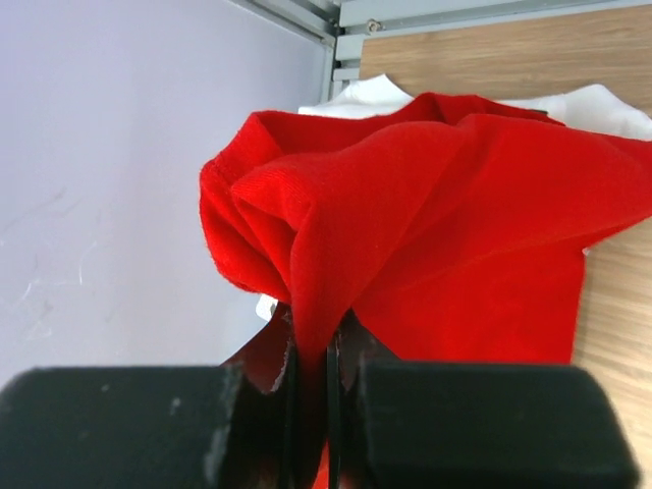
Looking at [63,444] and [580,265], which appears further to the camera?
[580,265]

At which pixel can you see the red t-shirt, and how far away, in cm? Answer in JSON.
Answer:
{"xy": [458, 214], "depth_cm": 18.4}

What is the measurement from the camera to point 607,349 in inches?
9.76

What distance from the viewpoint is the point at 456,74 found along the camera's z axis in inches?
11.60

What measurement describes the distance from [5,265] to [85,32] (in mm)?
150

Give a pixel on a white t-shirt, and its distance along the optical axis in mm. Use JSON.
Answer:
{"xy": [372, 94], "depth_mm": 323}

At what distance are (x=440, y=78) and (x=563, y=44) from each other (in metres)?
0.082

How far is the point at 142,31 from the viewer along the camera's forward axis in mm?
267

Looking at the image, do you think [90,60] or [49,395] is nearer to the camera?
[49,395]

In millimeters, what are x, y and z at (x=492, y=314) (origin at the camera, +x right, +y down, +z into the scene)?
(104, 42, 249)

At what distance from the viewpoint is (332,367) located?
0.263ft

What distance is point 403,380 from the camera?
0.111 ft

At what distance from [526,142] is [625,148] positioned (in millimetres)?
63

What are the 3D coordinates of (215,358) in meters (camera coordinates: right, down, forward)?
(-0.107, 0.107, 0.384)

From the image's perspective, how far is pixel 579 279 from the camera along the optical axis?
0.248m

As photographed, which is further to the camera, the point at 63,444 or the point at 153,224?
the point at 153,224

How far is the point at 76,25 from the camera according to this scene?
238mm

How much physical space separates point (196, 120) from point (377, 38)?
0.541 feet

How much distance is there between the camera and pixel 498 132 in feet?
0.600
